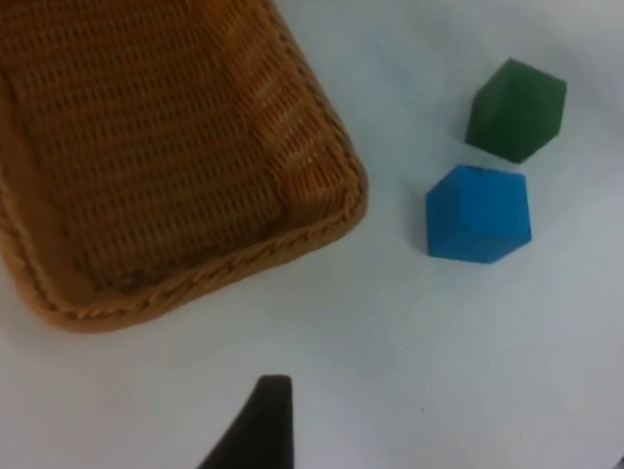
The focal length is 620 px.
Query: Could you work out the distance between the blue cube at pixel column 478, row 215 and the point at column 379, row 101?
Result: 12.9 cm
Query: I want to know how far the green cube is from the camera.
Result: 44.5 cm
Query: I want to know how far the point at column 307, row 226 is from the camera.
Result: 35.1 cm
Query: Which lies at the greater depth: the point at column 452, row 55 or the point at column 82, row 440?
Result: the point at column 452, row 55
